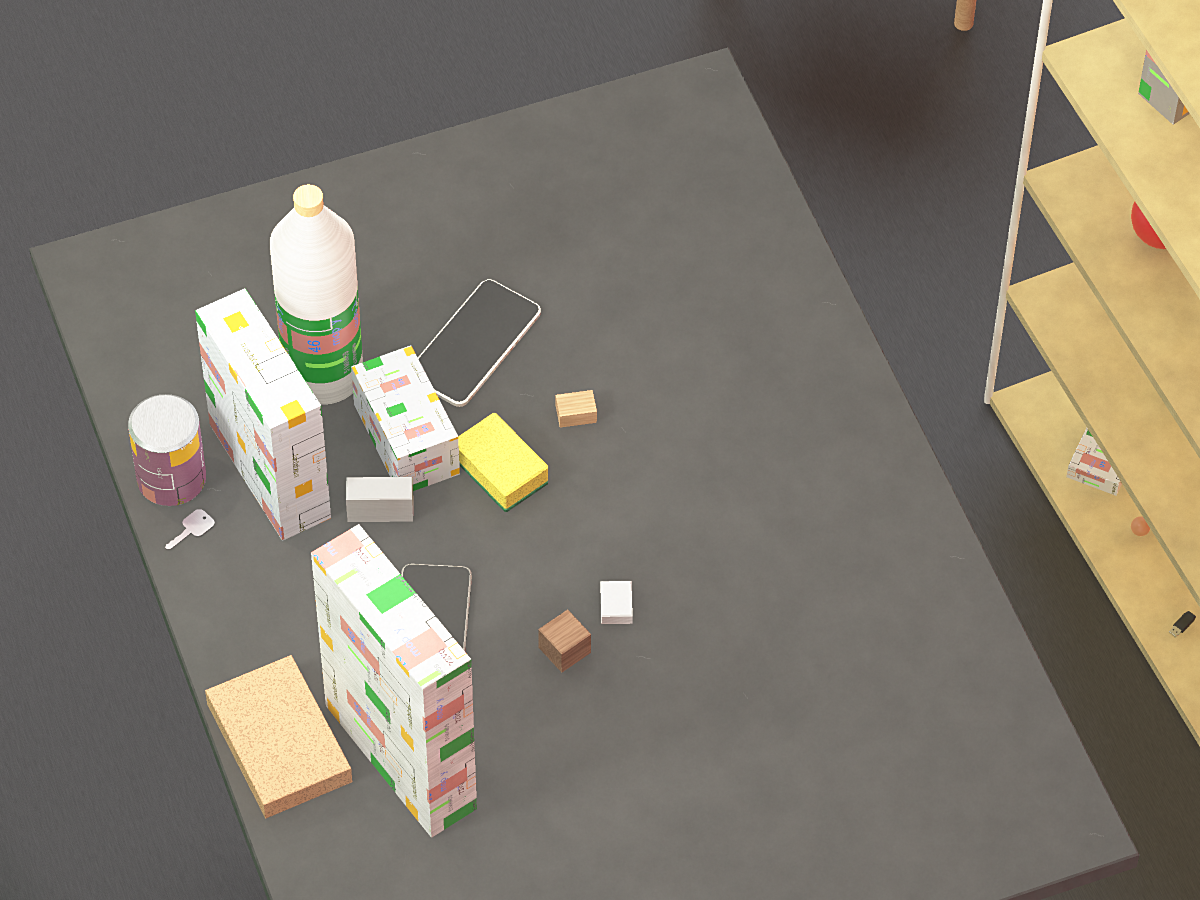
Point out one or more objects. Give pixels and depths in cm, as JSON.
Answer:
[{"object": "cube", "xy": [564, 640], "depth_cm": 417.3}]

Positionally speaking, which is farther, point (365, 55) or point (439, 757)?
point (365, 55)

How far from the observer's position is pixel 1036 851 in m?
4.083

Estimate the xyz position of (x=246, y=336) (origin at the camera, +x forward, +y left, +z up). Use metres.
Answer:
(4.175, 0.364, 0.117)

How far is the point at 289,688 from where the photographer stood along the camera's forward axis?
415.0 centimetres

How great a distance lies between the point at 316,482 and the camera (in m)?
4.233

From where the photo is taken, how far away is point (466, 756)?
4004mm

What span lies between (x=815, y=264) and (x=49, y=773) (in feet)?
4.369

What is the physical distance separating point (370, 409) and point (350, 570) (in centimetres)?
42.0

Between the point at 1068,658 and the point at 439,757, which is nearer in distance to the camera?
the point at 439,757

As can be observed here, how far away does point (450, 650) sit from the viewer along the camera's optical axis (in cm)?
386.7

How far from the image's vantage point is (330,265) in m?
4.192

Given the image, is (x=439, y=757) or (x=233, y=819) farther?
(x=233, y=819)

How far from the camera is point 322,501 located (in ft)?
14.001

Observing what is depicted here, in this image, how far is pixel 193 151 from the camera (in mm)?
5770

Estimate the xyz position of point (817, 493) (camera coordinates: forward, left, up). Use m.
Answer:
(4.324, -0.232, -0.046)

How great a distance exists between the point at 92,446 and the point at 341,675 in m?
1.503

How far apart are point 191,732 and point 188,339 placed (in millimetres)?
941
